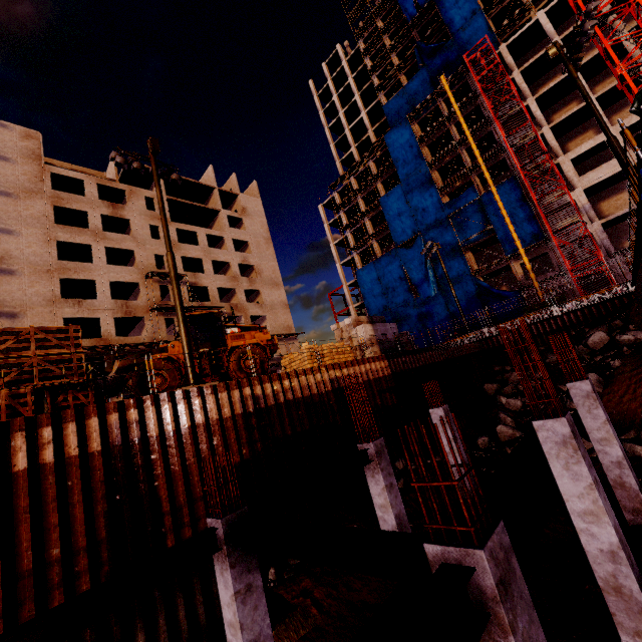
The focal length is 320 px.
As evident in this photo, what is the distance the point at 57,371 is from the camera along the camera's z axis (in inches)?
374

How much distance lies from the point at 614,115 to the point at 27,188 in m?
60.4

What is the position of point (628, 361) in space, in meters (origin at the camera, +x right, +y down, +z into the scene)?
(17.79, 2.35, 18.58)

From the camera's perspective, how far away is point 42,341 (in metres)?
9.54

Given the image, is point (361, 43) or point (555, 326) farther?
point (361, 43)

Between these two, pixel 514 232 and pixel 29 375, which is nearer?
pixel 29 375

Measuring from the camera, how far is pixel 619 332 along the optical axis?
22.3 meters

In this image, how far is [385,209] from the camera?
4694 centimetres

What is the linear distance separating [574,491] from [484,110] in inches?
1820

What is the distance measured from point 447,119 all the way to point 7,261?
165 feet

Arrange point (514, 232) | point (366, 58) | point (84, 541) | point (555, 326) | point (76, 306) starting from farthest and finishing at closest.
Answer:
point (366, 58)
point (514, 232)
point (76, 306)
point (555, 326)
point (84, 541)

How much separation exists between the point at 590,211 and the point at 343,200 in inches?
1267

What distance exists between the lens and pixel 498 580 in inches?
112

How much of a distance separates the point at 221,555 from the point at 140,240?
127ft

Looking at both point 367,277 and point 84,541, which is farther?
point 367,277

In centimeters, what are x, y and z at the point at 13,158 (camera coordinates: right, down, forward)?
(-2984, -1572, 3116)

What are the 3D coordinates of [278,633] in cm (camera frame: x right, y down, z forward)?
(-158, 1160, 1191)

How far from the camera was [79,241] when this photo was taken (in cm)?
3256

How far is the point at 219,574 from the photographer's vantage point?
6.19m

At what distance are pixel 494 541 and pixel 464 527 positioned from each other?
33cm

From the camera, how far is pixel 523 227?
35.1 m

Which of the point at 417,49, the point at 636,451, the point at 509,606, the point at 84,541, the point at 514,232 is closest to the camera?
the point at 509,606

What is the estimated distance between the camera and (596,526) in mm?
6152
